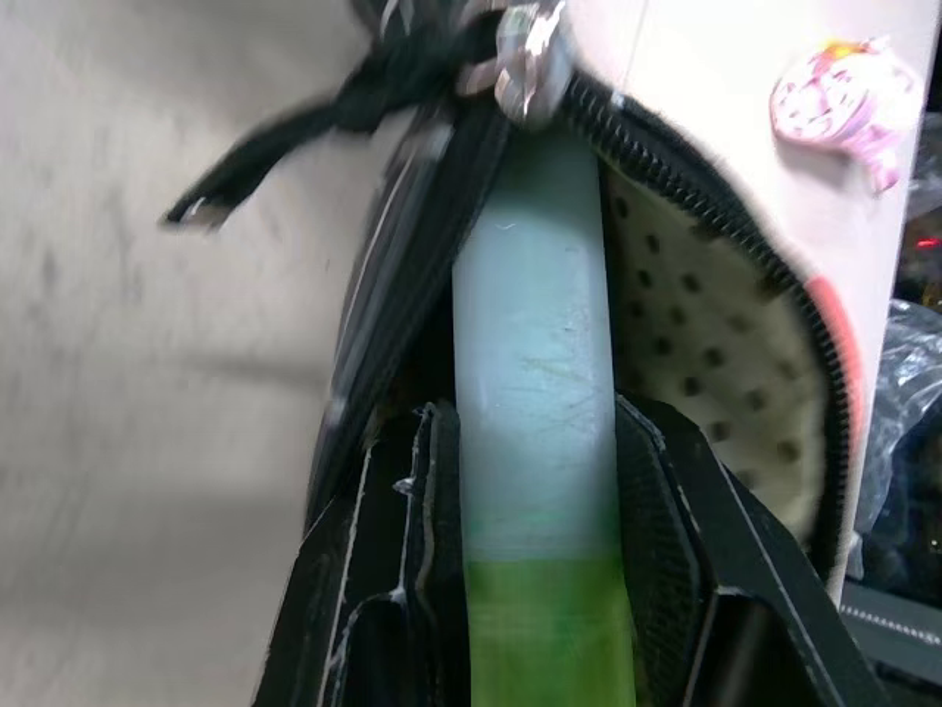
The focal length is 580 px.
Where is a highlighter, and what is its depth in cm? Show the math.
Position in the image: (530, 354)
Opposite edges: (460, 428), (615, 419)
Apparent size = sqrt((615 - 460)**2 + (428 - 419)**2) = 155 px
Real size ~ 2.3 cm
Depth = focal length * real size / apparent size = 580 * 2.3 / 155 = 8.6 cm
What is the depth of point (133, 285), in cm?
14.9
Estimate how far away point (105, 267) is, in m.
0.14
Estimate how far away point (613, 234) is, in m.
0.10
